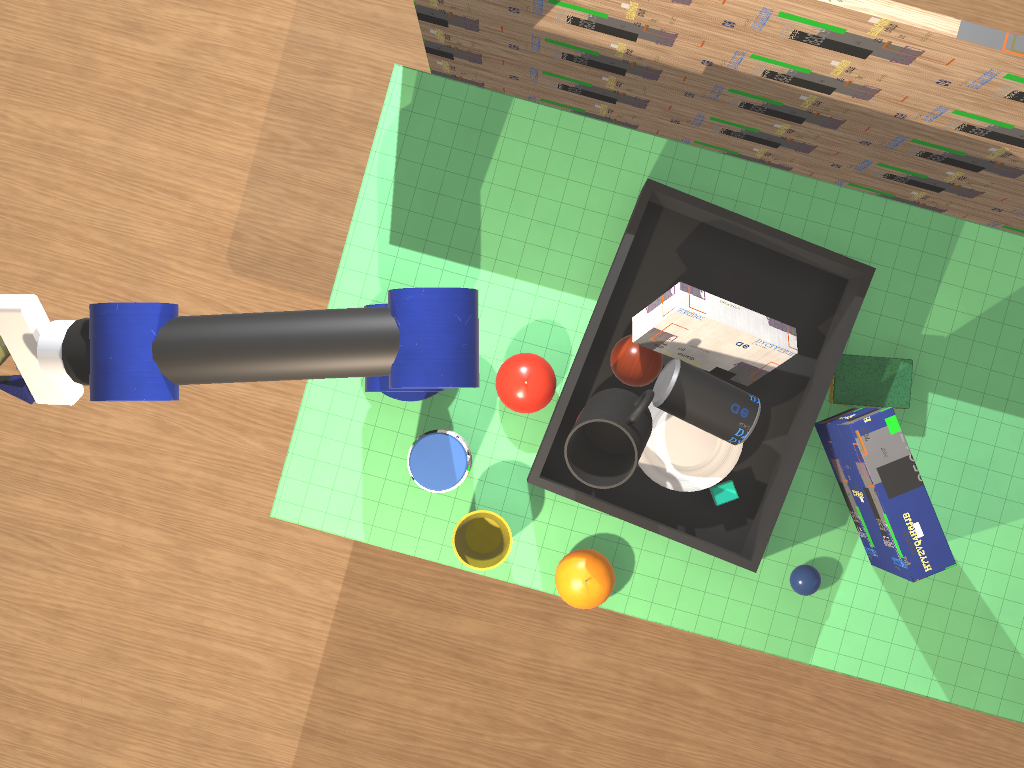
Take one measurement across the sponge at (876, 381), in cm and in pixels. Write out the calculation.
Real size ≈ 9.7 cm
Opposite edges: (833, 378), (910, 384)
Apparent size = √((910 - 833)² + (384 - 378)²) = 77 px
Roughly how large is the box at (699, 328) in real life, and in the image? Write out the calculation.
Real size ≈ 19.1 cm
Opposite edges: (646, 308), (784, 360)
Apparent size = √((784 - 646)² + (360 - 308)²) = 147 px
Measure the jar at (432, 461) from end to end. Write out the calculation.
Real size ≈ 7.8 cm
Opposite edges: (407, 461), (471, 461)
Apparent size = 471 - 407 = 64 px
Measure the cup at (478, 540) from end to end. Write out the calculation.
Real size ≈ 7.5 cm
Opposite edges: (452, 540), (511, 540)
Apparent size = 511 - 452 = 59 px
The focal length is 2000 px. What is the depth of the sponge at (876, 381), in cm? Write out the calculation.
Depth = focal length × real size / apparent size = 2000 × 9.7 / 77 = 251.9 cm
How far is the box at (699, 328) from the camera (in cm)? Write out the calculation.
Depth = focal length × real size / apparent size = 2000 × 19.1 / 147 = 259.9 cm
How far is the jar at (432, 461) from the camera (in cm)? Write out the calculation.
Depth = focal length × real size / apparent size = 2000 × 7.8 / 64 = 243.8 cm
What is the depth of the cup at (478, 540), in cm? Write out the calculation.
Depth = focal length × real size / apparent size = 2000 × 7.5 / 59 = 254.2 cm
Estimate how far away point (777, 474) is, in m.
2.509
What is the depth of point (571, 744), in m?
3.451
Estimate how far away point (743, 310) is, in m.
2.451
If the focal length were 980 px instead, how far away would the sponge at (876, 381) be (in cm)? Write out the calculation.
Depth = focal length × real size / apparent size = 980 × 9.7 / 77 = 123.5 cm
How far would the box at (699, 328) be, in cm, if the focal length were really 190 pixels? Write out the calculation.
Depth = focal length × real size / apparent size = 190 × 19.1 / 147 = 24.7 cm
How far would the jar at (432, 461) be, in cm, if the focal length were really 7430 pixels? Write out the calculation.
Depth = focal length × real size / apparent size = 7430 × 7.8 / 64 = 905.5 cm
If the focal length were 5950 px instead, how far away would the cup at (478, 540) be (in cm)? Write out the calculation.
Depth = focal length × real size / apparent size = 5950 × 7.5 / 59 = 756.4 cm
